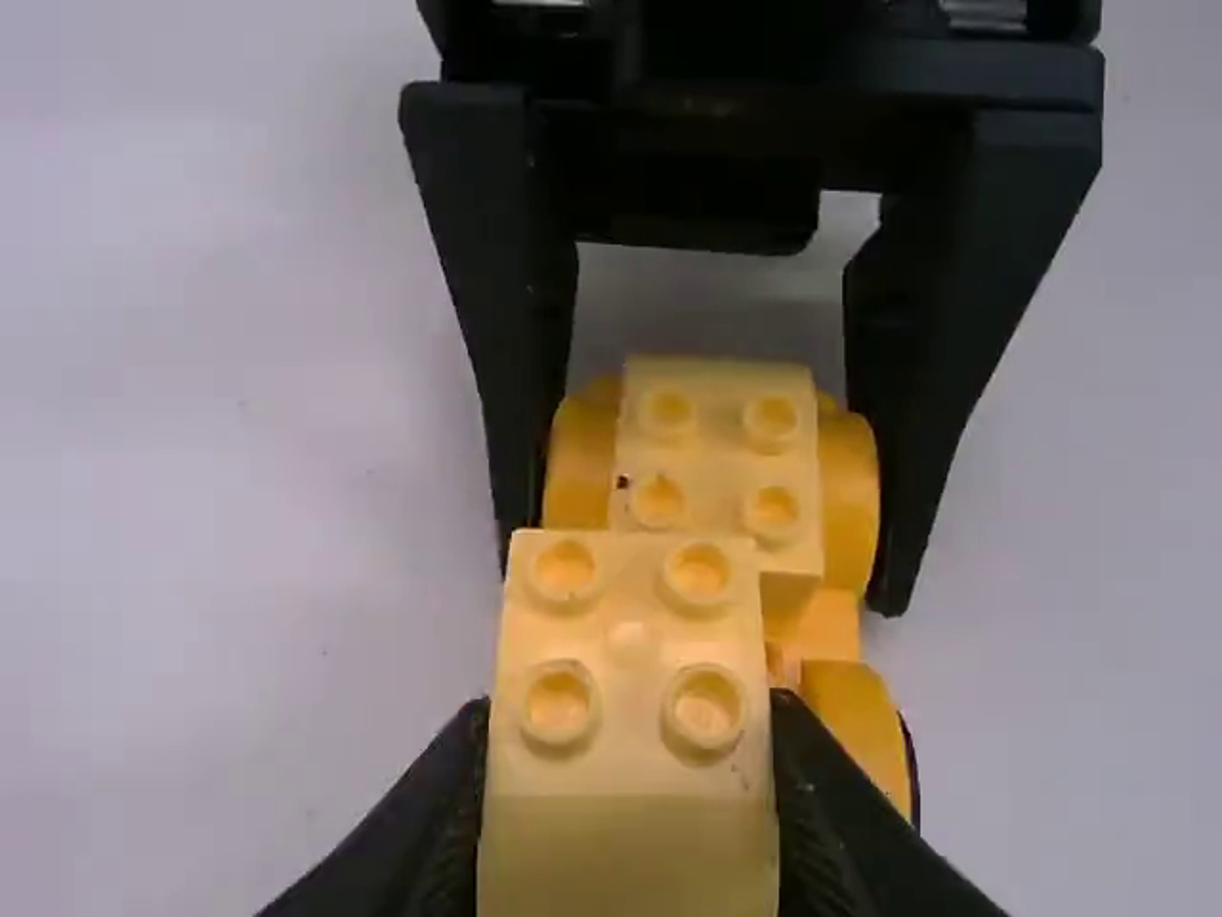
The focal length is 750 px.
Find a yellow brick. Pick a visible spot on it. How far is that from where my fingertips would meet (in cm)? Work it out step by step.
Where the fingertips would meet: pixel (631, 736), depth ~ 9.5 cm
Yellow brick: pixel (715, 434), depth ~ 11.6 cm
Forward = object depth - fingertip depth = 11.6 - 9.5 = 2.1 cm
Right of the fingertips ~ 1.3 cm
Down from the fingertips ~ -3.9 cm
Total distance = sqrt(forward**2 + right**2 + down**2) = sqrt(2.1**2 + 1.3**2 + (-3.9)**2) = 4.6 cm
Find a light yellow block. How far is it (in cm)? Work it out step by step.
Pixel: (631, 744)
Edge pixels: (491, 723), (768, 723)
Size in the image = 768 - 491 = 277 px
Real size ~ 3.1 cm
Distance from the camera = focal length * real size / size in the image = 750 * 3.1 / 277 = 8.4 cm
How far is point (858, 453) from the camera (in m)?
0.122
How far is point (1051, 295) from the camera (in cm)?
18.5
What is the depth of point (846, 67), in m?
0.102
